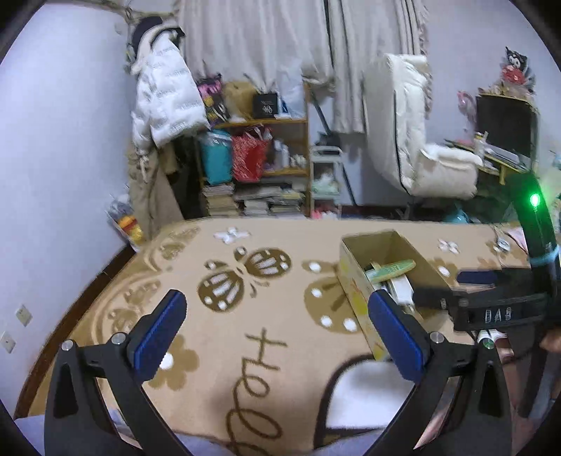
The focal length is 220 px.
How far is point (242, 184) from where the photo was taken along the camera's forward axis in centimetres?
142.2

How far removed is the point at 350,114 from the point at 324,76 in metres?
0.304

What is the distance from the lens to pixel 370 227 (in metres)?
0.688

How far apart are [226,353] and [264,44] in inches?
60.77

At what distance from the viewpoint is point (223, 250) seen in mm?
604

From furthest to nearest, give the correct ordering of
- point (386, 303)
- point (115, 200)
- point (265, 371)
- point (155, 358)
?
point (115, 200)
point (265, 371)
point (386, 303)
point (155, 358)

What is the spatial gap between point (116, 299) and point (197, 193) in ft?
3.516

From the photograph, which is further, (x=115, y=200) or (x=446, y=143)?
(x=446, y=143)

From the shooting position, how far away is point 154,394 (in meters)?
0.239

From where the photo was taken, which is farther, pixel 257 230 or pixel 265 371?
pixel 257 230

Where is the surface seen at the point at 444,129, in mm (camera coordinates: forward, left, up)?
(1215, -1343, 798)

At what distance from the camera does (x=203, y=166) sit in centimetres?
126.4

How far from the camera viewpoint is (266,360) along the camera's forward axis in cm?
32.3

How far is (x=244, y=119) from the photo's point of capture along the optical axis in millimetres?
1208

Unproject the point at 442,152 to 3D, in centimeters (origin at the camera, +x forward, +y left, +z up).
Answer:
(69.3, -71.7, 33.5)

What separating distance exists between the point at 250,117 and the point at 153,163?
0.651 m

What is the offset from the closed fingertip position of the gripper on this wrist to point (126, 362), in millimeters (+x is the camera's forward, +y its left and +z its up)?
(-77, 55, -14)

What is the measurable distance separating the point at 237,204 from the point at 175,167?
48.9cm

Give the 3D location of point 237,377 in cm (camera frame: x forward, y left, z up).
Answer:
(29.2, 6.6, -24.5)

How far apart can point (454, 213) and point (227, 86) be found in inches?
64.65

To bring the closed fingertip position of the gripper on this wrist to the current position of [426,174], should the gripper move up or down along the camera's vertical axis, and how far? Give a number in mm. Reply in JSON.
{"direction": "up", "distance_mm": 279}

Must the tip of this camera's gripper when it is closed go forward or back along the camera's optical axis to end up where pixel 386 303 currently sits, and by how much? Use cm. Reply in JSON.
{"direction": "back", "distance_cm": 3.7}

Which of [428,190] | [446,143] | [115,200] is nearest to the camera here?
[428,190]

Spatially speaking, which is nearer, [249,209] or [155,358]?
[155,358]

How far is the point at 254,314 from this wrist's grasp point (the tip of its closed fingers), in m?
0.317

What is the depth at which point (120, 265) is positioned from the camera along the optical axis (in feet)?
3.886

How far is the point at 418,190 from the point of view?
0.870 m
